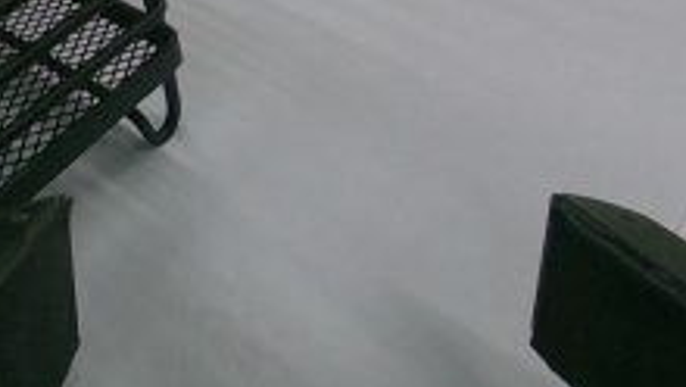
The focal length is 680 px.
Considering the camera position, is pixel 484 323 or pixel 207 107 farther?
pixel 207 107

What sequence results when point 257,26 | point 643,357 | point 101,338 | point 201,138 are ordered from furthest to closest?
point 257,26 → point 201,138 → point 101,338 → point 643,357

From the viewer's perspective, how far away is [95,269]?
12.7cm

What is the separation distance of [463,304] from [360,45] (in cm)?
6.9

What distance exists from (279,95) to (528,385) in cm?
8.0

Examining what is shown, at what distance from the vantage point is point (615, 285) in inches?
3.26

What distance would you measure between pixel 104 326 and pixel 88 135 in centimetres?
3.6

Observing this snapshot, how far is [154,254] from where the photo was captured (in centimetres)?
13.0

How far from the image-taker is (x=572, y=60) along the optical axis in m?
0.164

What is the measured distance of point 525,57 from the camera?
0.164 meters

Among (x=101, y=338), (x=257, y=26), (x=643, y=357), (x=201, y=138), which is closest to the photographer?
(x=643, y=357)

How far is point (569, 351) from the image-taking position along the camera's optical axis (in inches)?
3.66

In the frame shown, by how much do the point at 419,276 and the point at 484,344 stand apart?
0.017 meters

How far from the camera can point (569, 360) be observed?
0.305 feet

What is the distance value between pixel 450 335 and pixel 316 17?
8.6cm

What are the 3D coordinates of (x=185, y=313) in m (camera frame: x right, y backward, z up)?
(-0.030, -0.124, -0.022)

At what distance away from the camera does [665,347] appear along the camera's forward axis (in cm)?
7.5

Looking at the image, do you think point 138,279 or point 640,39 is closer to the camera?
point 138,279

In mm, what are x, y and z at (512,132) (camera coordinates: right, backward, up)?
(36, -151, 13)

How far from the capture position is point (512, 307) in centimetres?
12.9

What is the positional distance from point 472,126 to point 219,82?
0.189 ft

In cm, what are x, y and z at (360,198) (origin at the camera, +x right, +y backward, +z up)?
(0.3, -14.0, -0.1)

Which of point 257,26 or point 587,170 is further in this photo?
point 257,26
